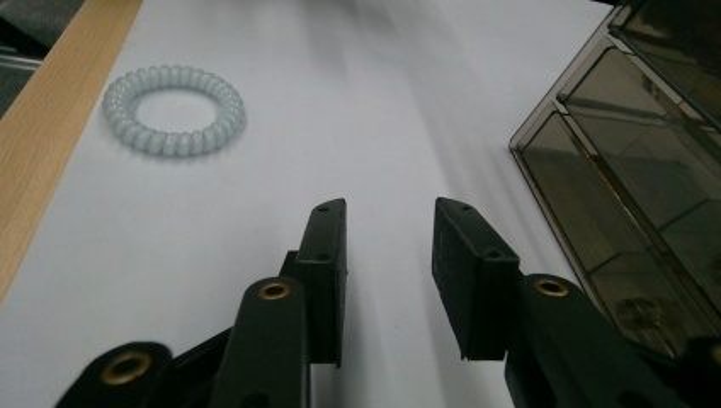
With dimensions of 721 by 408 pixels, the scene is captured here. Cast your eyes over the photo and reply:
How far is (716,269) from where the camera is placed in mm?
112

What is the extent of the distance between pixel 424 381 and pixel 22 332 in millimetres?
112

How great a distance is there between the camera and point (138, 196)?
12.8 cm

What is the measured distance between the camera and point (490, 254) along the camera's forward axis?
2.86 inches

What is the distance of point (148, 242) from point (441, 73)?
19.5 centimetres

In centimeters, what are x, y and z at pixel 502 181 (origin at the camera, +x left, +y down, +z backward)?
(-7.2, -1.2, -18.8)

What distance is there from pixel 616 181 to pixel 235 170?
5.93 inches

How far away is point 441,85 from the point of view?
23.0 centimetres

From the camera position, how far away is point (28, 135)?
156 millimetres

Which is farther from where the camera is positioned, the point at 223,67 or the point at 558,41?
the point at 558,41

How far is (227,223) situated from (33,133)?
0.336 feet

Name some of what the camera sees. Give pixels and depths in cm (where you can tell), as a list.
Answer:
- hair tie [174,109]
- box [628,170]: 14.0 cm

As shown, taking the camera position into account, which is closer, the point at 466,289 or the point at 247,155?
the point at 466,289

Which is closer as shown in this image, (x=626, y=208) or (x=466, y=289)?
(x=466, y=289)

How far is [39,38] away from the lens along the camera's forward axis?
116.3 centimetres

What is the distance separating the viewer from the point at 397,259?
142 mm

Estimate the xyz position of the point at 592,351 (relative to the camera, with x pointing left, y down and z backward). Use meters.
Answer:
(-0.033, 0.021, -0.053)

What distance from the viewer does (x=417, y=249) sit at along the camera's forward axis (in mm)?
147
